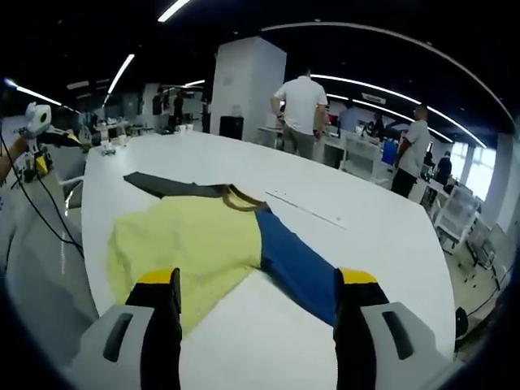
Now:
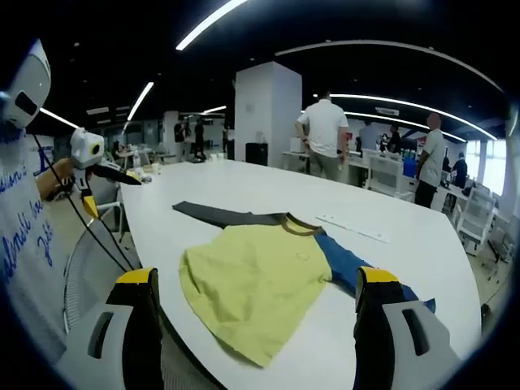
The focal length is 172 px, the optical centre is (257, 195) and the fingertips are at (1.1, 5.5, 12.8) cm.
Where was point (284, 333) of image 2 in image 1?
[194, 316]
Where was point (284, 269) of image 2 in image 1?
[208, 246]
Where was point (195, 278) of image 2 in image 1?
[117, 247]
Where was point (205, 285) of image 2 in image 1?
[122, 255]
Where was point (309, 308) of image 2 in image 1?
[227, 295]
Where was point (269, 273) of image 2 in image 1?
[191, 249]
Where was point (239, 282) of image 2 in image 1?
[157, 255]
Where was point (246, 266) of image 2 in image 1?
[170, 239]
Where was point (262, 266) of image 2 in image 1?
[185, 240]
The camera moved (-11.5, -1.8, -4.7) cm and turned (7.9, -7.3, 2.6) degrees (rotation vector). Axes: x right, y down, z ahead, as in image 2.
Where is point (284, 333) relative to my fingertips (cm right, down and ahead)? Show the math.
In image 1: (194, 316)
Lens distortion: too large to triangulate
Estimated depth: about 20.9 cm
Right of the camera: about 4.4 cm
Down from the camera: about 22.2 cm
Offset = (right, down, depth) - fingertips = (4.4, 22.2, 20.9) - (1.1, 5.5, 12.8) = (3.3, 16.7, 8.1) cm
If I closed now, would that point be between the fingertips? no
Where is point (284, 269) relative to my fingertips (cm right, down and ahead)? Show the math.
In image 1: (208, 246)
Lens distortion: too large to triangulate
Estimated depth: about 36.1 cm
Right of the camera: about 6.2 cm
Down from the camera: about 16.7 cm
Offset = (right, down, depth) - fingertips = (6.2, 16.7, 36.1) - (1.1, 5.5, 12.8) = (5.1, 11.2, 23.3) cm
If I closed now, would that point be between the fingertips? no
